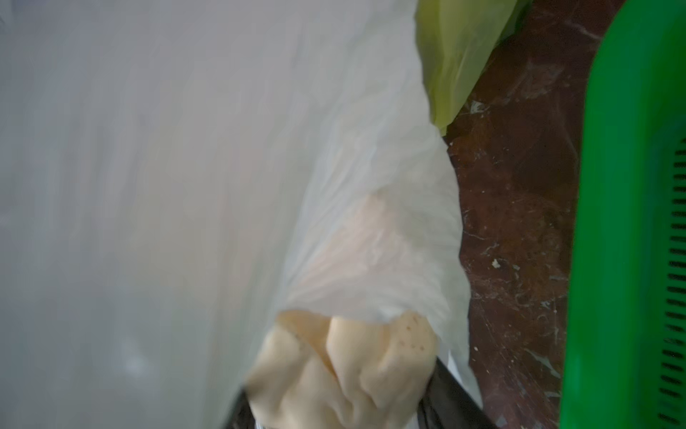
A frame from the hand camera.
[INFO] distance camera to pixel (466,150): 20.9 centimeters
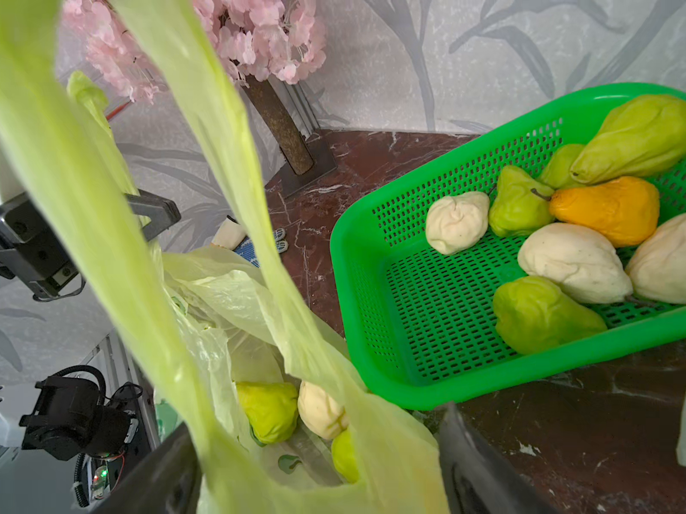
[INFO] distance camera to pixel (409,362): 35.3 centimeters
